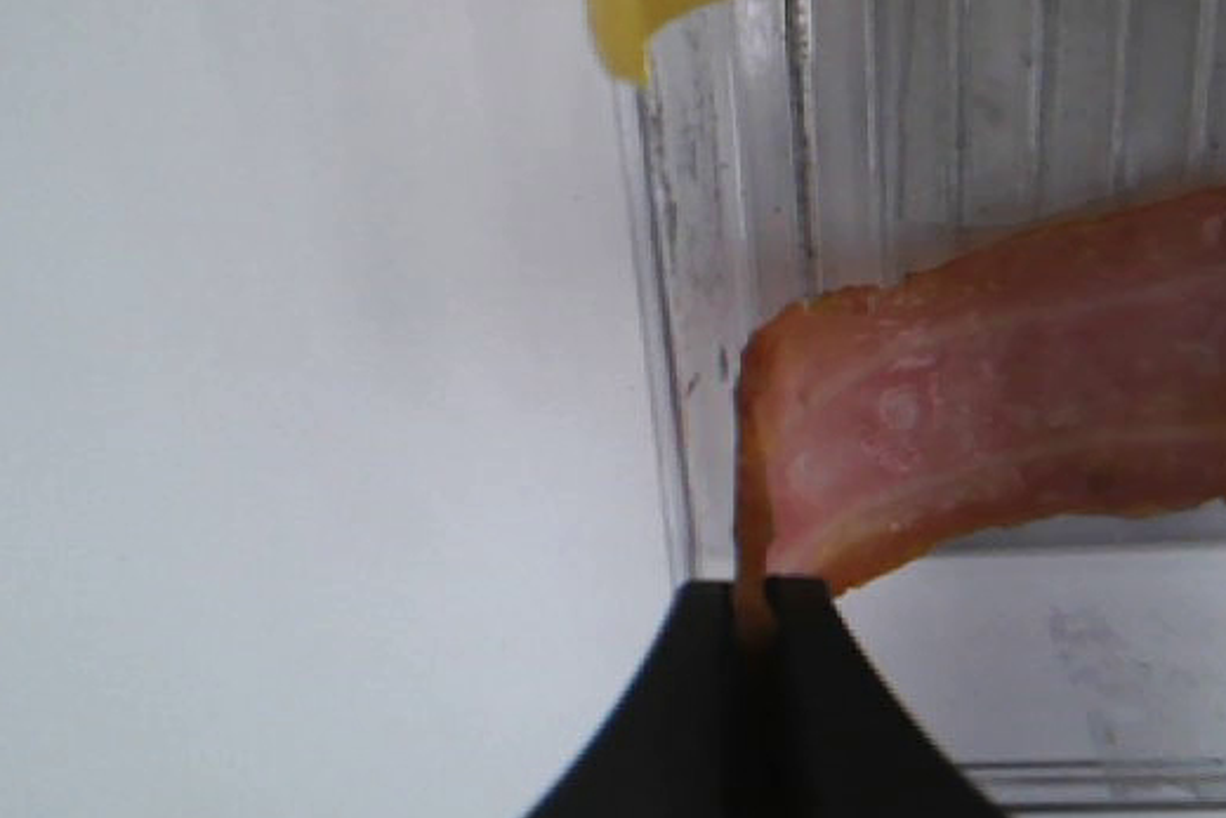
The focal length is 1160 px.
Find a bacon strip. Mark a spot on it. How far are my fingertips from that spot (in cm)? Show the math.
Where the fingertips would meet: at (742, 664), depth ~ 12.1 cm
Bacon strip: at (1106, 364), depth ~ 16.6 cm
Ahead = object depth - fingertip depth = 16.6 - 12.1 = 4.5 cm
Right of the fingertips ~ 5.2 cm
Down from the fingertips ~ -3.1 cm
Straight-line distance = sqrt(ahead**2 + right**2 + down**2) = sqrt(4.5**2 + 5.2**2 + (-3.1)**2) = 7.5 cm
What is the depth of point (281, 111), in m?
0.167
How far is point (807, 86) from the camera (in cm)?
16.1
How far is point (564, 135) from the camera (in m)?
0.166
